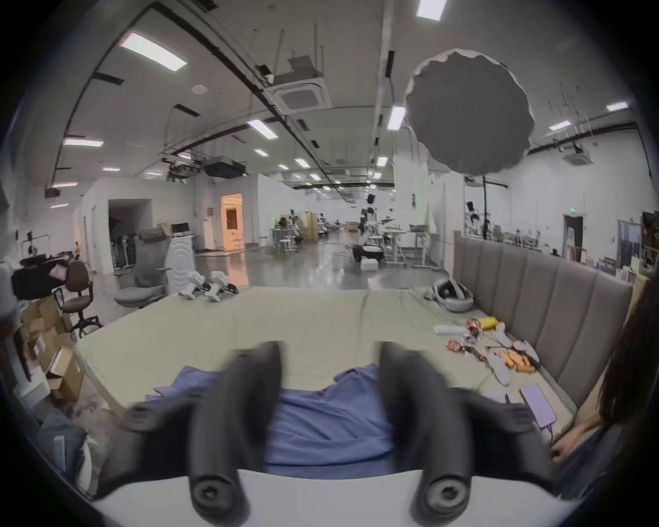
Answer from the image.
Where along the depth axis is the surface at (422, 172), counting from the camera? 366.4 centimeters
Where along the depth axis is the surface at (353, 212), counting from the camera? 736.3 centimeters
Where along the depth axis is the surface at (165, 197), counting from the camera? 517.7 centimeters
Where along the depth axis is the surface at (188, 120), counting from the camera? 444.8 centimeters
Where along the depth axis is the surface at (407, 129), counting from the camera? 522.6 centimeters
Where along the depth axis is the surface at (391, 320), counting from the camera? 82.2 centimeters
